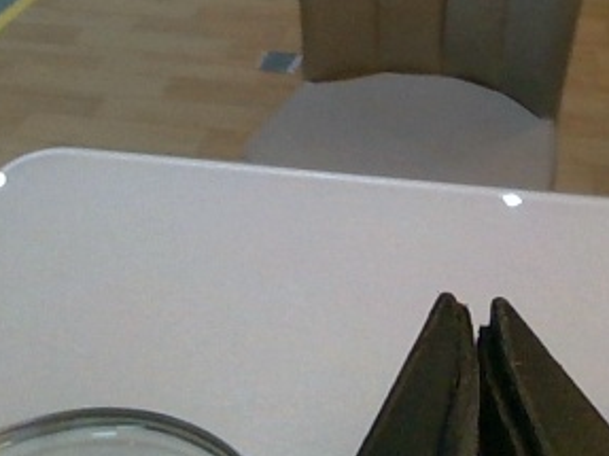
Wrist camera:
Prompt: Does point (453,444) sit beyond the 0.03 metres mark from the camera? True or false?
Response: True.

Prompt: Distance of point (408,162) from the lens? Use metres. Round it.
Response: Roughly 1.27 metres from the viewpoint.

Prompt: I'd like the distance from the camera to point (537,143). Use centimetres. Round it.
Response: Depth: 130 centimetres.

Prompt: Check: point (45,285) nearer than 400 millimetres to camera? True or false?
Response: False.

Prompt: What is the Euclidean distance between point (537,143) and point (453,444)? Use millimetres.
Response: Approximately 1286 millimetres.

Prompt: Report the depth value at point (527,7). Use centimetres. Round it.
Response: Close to 130 centimetres.

